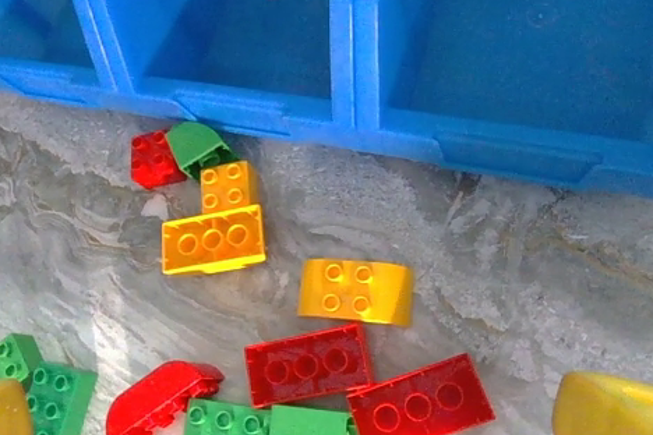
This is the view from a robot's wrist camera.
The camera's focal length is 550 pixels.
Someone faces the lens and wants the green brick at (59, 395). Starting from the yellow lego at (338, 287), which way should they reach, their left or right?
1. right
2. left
1. right
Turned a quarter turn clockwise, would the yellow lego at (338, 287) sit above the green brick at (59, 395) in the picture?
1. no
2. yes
1. no
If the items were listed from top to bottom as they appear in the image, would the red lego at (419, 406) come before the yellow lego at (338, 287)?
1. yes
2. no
2. no
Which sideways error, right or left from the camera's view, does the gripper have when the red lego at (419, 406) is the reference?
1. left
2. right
1. left
